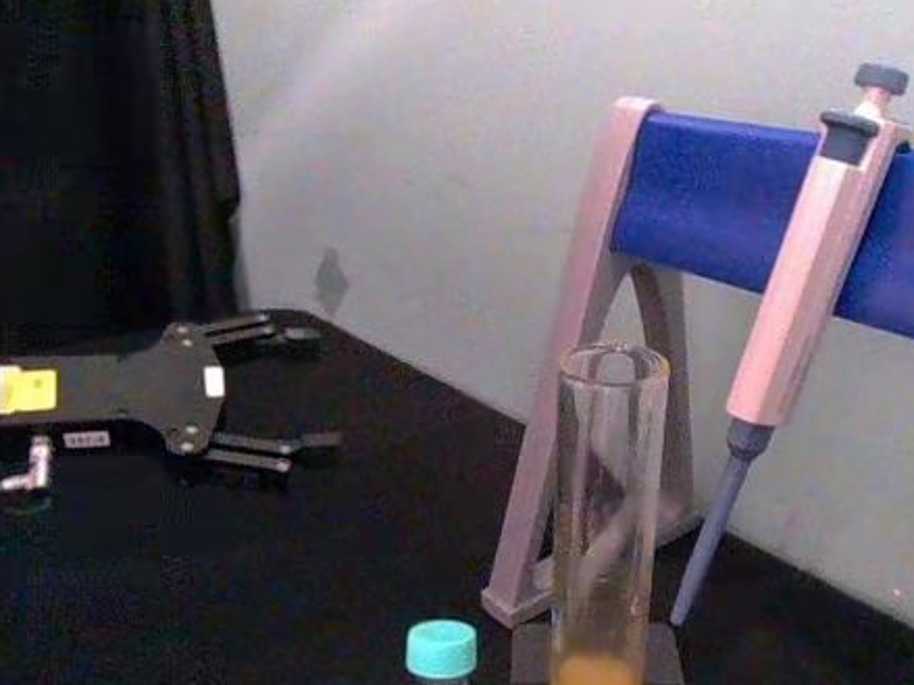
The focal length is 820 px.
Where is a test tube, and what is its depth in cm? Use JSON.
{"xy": [631, 400], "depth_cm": 11.2}
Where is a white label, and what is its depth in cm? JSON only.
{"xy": [75, 440], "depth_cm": 36.3}
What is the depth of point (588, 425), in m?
0.114
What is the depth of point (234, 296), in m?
1.017
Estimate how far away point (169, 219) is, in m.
0.927
